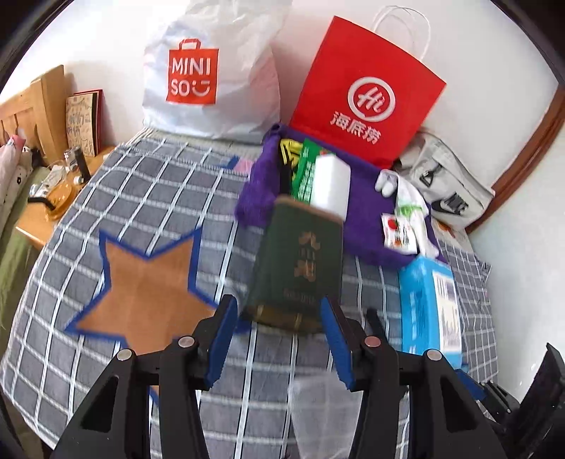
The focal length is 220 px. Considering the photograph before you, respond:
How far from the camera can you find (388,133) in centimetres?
33.0

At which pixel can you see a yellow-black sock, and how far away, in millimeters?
(288, 150), 333 millimeters

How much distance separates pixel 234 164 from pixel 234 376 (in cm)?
28.7

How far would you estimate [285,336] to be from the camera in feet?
0.678

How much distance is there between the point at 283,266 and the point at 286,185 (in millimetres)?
154

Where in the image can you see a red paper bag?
[364,95]

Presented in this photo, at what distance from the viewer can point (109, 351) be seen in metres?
0.140

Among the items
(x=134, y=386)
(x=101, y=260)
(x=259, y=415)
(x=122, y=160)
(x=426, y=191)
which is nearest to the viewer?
(x=134, y=386)

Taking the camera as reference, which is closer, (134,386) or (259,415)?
(134,386)

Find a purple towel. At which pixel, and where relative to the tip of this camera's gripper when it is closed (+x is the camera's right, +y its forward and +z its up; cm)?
[367,198], offset (16.4, 24.2, 12.2)

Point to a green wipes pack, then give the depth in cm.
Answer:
(305, 172), 29.3 cm

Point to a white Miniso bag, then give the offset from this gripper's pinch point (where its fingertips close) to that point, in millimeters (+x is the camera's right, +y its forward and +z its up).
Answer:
[208,71], offset (-92, 74, 263)

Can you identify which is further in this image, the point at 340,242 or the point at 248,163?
the point at 248,163

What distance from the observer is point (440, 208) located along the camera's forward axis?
16.19 inches

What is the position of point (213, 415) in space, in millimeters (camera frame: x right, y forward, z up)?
(-59, 143, -152)

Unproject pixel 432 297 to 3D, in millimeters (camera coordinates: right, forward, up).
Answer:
(197, 222, -67)

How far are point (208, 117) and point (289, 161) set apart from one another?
5.78 inches

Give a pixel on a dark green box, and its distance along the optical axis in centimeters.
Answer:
(300, 265), 18.4 centimeters

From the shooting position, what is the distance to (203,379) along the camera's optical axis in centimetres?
6.1

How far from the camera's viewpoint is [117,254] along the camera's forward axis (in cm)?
18.9

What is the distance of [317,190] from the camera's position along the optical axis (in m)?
0.271

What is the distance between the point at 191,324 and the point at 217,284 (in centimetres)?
4.9

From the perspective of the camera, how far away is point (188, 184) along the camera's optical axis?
0.884 ft
